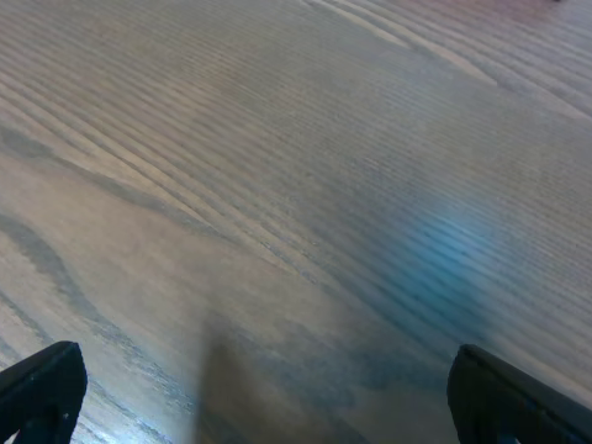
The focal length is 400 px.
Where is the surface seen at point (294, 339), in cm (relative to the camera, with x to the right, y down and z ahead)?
(-0.1, 5.2, 17.7)

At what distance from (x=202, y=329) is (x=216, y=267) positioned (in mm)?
30

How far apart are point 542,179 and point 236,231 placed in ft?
0.564

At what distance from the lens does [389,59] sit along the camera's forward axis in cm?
26.7

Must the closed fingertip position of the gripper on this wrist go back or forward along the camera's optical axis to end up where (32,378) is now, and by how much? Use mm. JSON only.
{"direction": "back", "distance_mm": 23}

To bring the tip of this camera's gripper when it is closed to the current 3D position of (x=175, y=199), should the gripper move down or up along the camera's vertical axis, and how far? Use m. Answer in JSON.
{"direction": "up", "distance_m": 0.046}

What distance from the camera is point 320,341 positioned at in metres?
0.178

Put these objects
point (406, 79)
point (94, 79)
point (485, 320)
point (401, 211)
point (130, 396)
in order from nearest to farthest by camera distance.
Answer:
point (130, 396), point (485, 320), point (401, 211), point (94, 79), point (406, 79)

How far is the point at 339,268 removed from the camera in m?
0.195

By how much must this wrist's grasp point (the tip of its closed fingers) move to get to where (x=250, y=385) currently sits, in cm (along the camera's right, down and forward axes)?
(-1.0, 3.5, 7.2)

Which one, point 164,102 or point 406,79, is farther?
point 406,79

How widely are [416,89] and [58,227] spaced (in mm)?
221

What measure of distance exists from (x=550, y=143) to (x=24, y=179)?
0.297 meters

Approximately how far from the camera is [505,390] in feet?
0.253

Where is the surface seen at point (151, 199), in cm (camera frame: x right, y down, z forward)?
(-7.5, -1.2, 20.2)

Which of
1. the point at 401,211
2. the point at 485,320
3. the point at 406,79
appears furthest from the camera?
the point at 406,79

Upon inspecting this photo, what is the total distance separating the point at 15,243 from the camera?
18.3 centimetres

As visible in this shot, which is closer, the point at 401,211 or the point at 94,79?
the point at 401,211

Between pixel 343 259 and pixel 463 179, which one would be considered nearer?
pixel 343 259

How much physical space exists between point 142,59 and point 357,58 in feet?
0.453

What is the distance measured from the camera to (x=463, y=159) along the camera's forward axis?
0.767 ft

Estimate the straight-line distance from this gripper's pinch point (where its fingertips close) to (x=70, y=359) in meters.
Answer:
0.043

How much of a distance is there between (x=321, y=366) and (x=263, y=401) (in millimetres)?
28

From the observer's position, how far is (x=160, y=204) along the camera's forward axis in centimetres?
20.1

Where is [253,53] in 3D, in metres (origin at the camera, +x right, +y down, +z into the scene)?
(-0.028, -0.109, 0.258)

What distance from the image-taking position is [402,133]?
0.238 m

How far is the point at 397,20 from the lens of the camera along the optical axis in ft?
0.940
